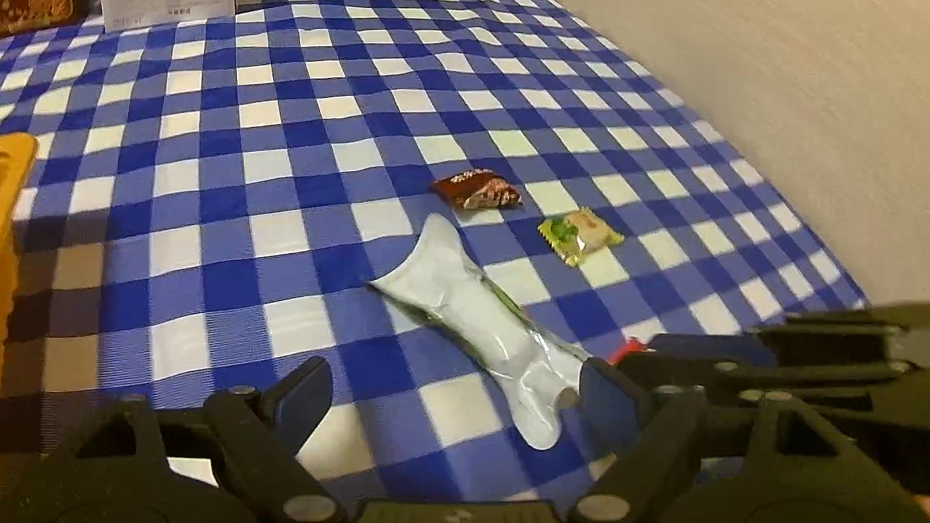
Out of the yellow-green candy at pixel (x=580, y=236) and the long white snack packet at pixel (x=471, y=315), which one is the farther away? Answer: yellow-green candy
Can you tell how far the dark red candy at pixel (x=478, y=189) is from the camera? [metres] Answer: 0.28
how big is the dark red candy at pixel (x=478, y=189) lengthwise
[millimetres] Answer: 45
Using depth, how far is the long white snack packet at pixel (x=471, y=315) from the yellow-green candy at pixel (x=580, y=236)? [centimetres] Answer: 9
